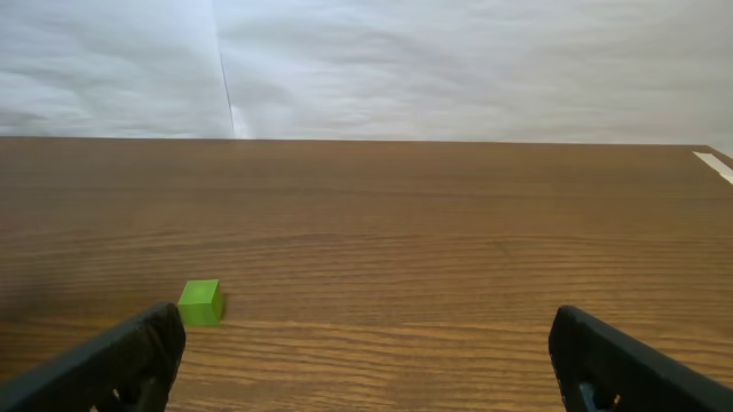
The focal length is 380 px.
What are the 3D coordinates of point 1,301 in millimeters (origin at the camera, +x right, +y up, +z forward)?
(-322, -81, 328)

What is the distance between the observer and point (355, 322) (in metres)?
0.311

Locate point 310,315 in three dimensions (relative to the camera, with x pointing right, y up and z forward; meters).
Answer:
(-0.048, -0.089, 0.318)

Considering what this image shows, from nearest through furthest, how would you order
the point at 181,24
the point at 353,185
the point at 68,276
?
1. the point at 68,276
2. the point at 353,185
3. the point at 181,24

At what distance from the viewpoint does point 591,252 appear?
1.280ft

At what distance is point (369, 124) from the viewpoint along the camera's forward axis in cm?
61.8

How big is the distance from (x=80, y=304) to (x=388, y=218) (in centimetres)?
31.0

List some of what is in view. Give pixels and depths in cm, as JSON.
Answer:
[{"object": "green cube", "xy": [201, 302], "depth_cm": 29.4}]

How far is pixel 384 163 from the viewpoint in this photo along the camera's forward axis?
0.562 m

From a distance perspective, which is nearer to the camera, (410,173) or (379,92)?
(410,173)

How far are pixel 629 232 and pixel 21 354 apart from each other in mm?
582

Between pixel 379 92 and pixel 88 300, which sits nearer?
pixel 88 300

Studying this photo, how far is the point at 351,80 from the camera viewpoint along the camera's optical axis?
1.899ft

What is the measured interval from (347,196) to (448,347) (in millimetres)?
245

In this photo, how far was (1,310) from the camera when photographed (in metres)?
0.319

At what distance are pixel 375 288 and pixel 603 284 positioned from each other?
21.6 centimetres

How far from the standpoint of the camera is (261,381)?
26.5cm

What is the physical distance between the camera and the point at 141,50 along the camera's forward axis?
1.842 ft
